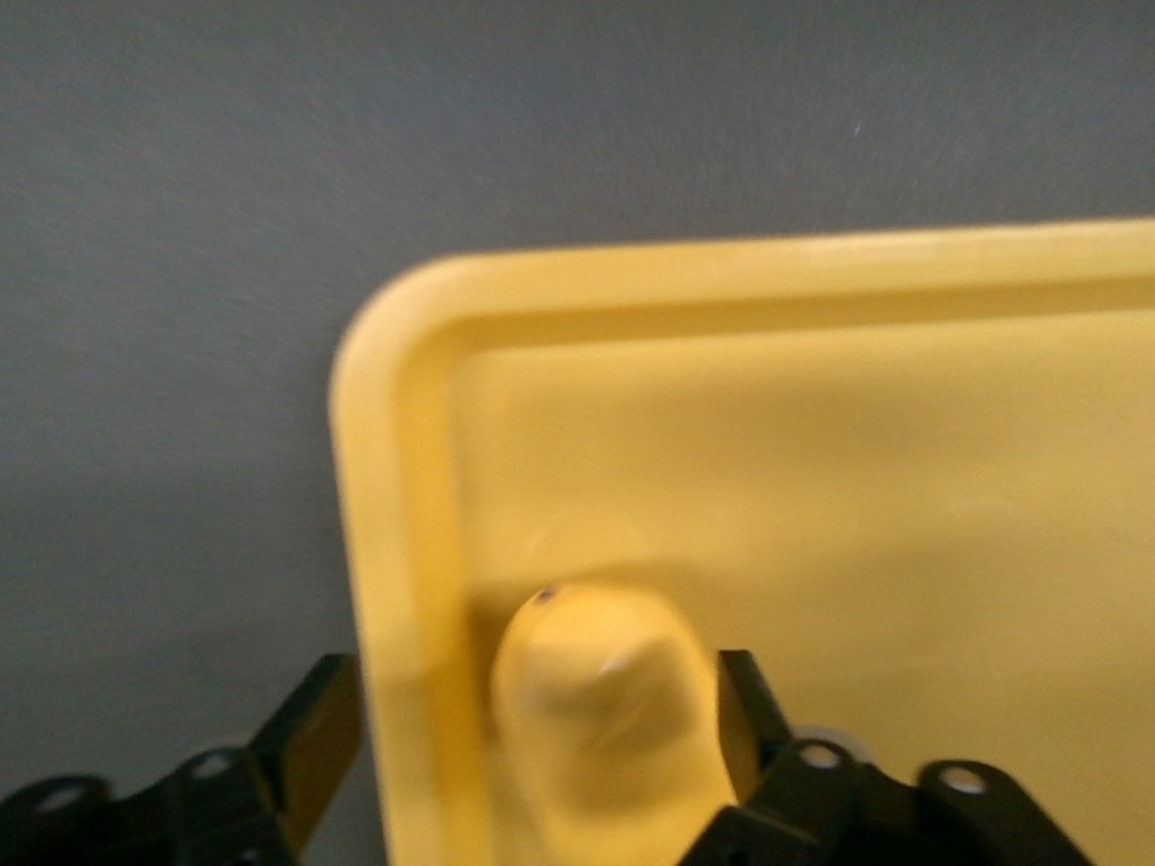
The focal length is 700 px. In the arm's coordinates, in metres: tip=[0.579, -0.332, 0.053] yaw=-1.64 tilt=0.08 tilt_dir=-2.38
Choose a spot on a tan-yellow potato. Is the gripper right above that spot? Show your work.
Tan-yellow potato: pixel (605, 702)
Spot straight below the gripper: (539, 672)
Offset right in the image ≈ 0.017 m
Offset up in the image ≈ -0.008 m
Image right, in the arm's axes = (cos(yaw), sin(yaw)) = (cos(-1.64), sin(-1.64)) = (-0.069, -0.998)
Image up, in the arm's axes = (-sin(yaw), cos(yaw)) = (0.998, -0.069)
Move = offset right × image right + offset up × image up = 0.017 × (-0.069, -0.998) + (-0.008) × (0.998, -0.069) = (-0.009, -0.016) m
New position = tip + move = (0.579, -0.332) + (-0.009, -0.016) = (0.570, -0.348) m
Length of the move = √((-0.009)² + (-0.016)²) = 0.018 m
Lined up (within 0.02 m)? 0.018 < 0.02, so yes
